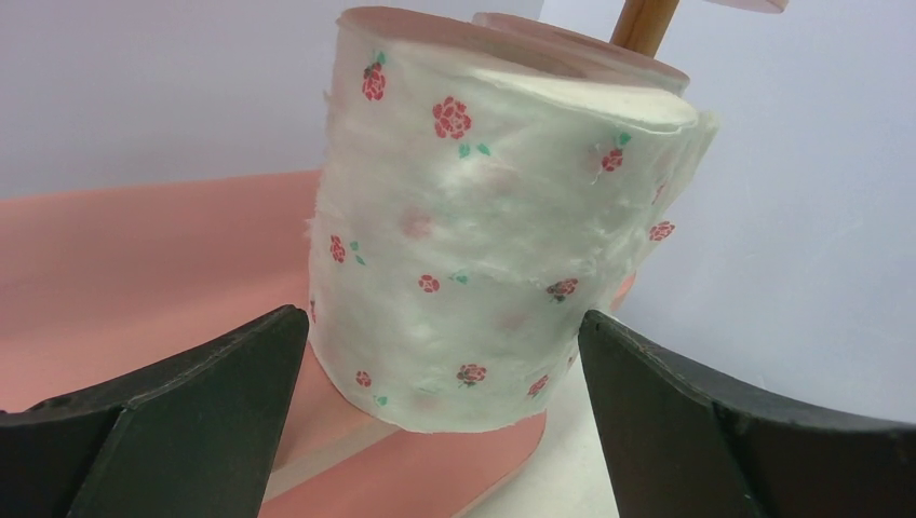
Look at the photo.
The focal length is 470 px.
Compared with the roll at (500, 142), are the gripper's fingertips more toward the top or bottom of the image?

bottom

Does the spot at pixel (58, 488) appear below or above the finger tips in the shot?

below

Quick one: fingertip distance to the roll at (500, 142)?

0.066 m

